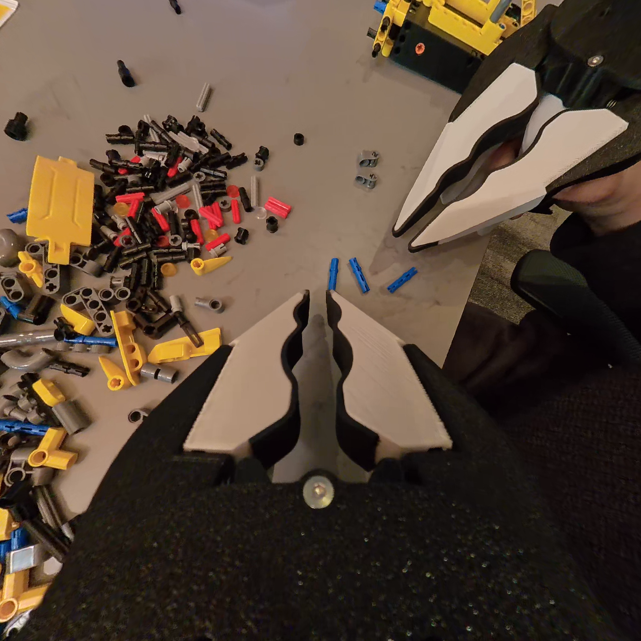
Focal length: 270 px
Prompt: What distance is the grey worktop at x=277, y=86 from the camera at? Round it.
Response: 0.21 m

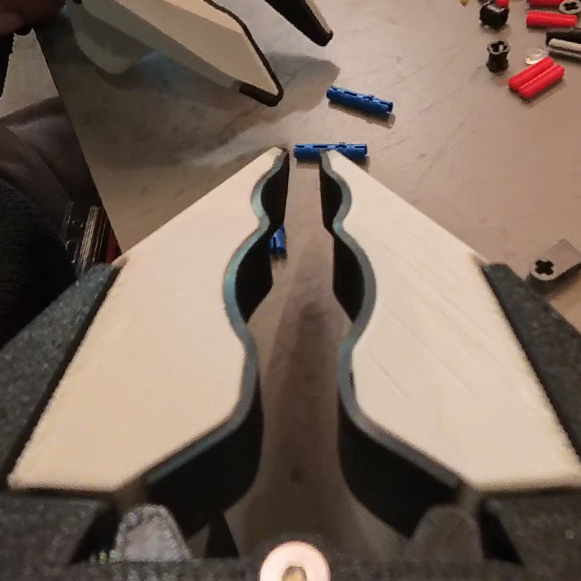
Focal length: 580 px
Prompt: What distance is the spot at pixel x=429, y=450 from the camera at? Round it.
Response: 0.07 m

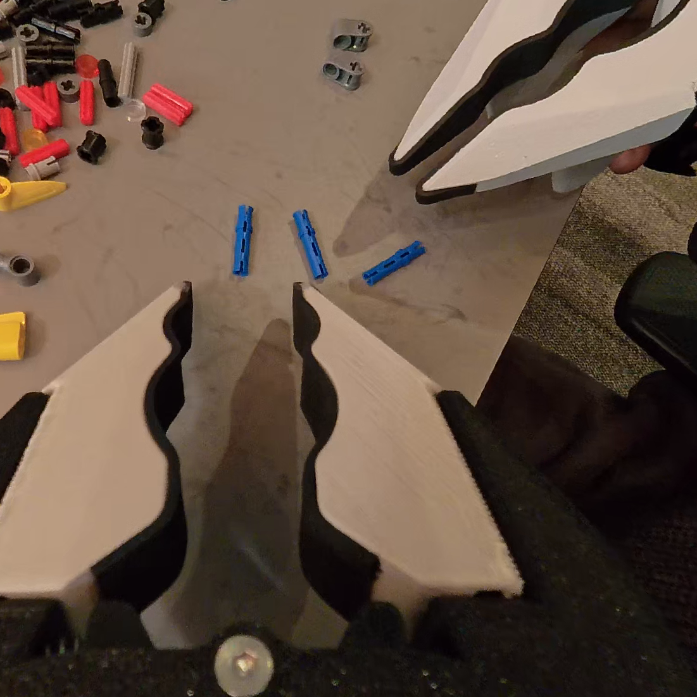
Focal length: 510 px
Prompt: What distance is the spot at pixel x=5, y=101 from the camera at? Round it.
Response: 0.15 m

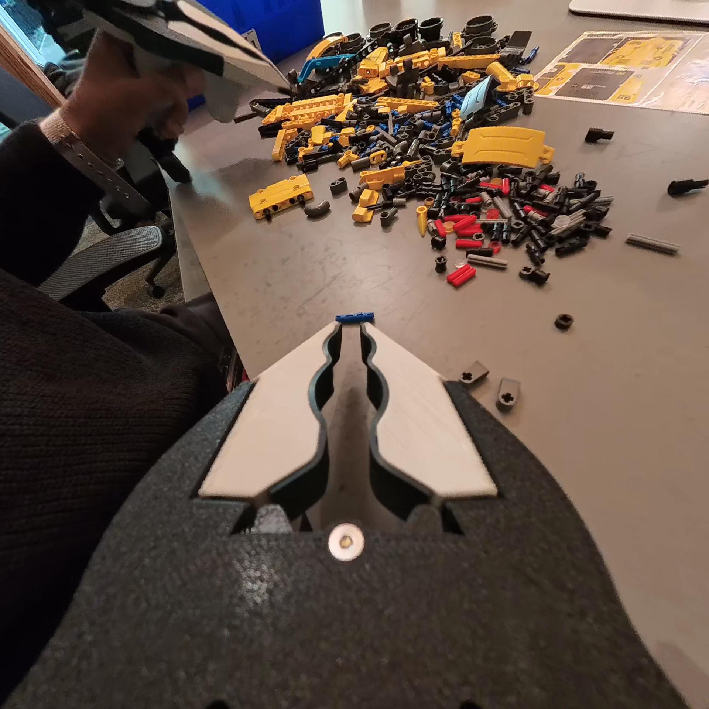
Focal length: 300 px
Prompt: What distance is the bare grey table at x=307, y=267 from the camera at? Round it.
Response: 0.22 m

